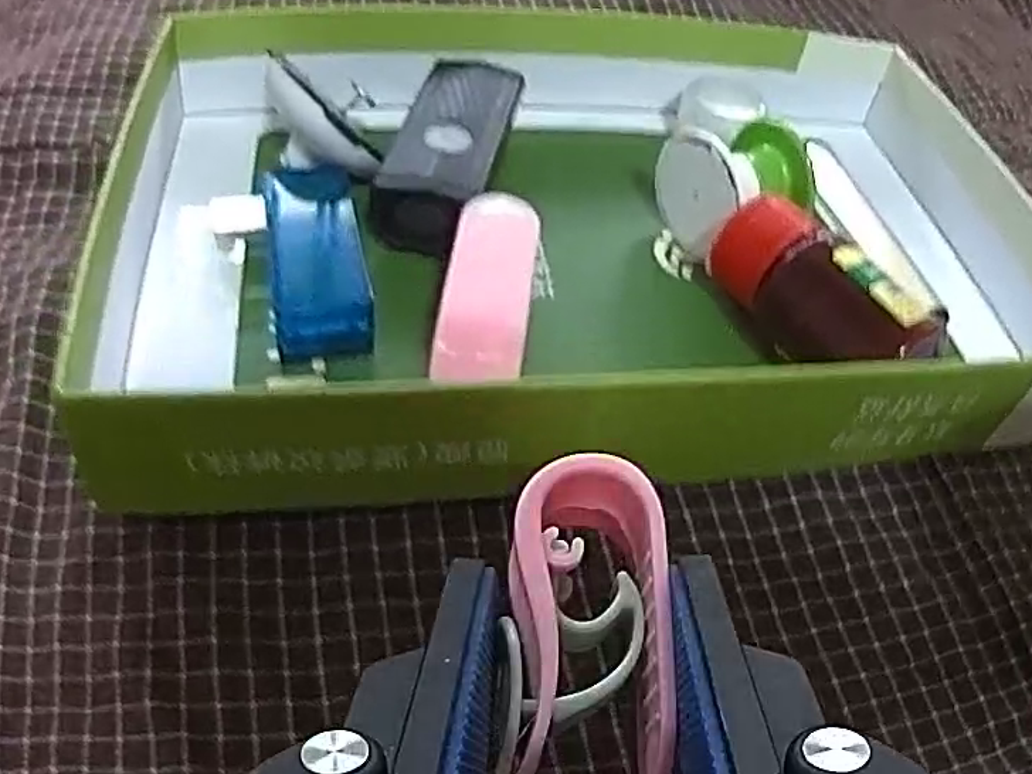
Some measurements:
<question>If a tool must reach the red-capped bottle at (825, 296) from the side not facing the pink eraser-like block at (488, 304), is that right or left, from the camera's view?</question>
<answer>Right.</answer>
<question>If you read the photo like a line of English text, does the blue case at (318, 282) come before or after the middle?</question>
<answer>Before.</answer>
<question>Treating the image as a 2D array with row 0 at the bottom, is the pink clip at (593, 482) in a lower-numbered row than the red-capped bottle at (825, 296)?</question>
<answer>Yes.</answer>
<question>In a depth map where nearer surfaces are rendered brighter, which of the pink clip at (593, 482) or the red-capped bottle at (825, 296) would appear brighter?</question>
<answer>The pink clip.</answer>
